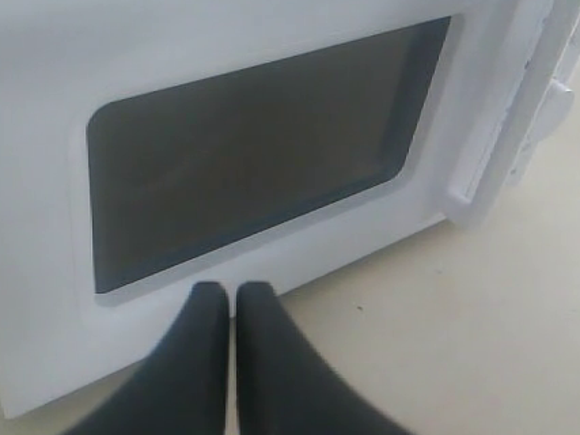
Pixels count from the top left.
Of the surface at (474,99) and the surface at (33,244), the one in front from the camera's view is the surface at (33,244).
As for the surface at (296,95) and the surface at (144,99), the farther away is the surface at (296,95).
The surface at (112,404) and the surface at (33,244) sit about 23.1cm from each other.
Comparing how far the surface at (78,230) and the surface at (340,219) are from the camera, the nearer is the surface at (78,230).
The distance between the camera and the surface at (112,404) comes out to 7.3cm.
